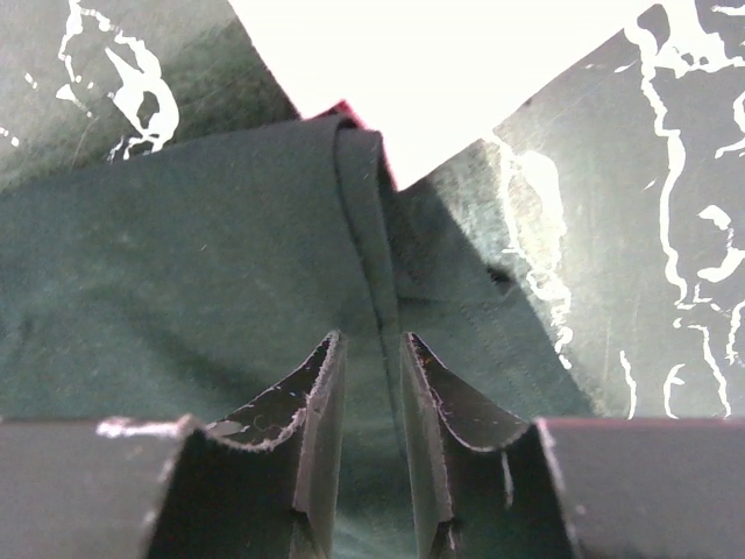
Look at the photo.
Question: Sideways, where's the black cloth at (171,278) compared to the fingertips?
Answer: Left 63 mm

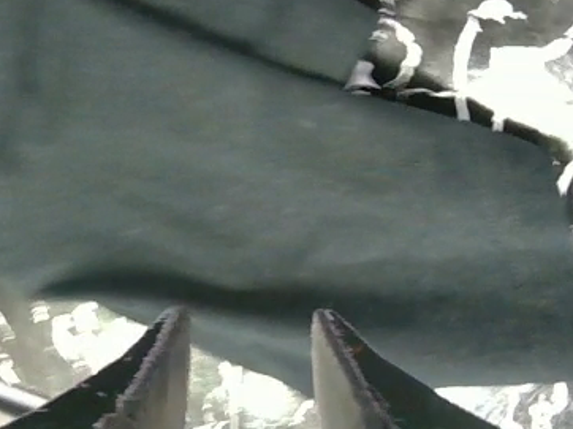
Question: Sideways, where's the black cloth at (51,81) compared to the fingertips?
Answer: Left 68 mm

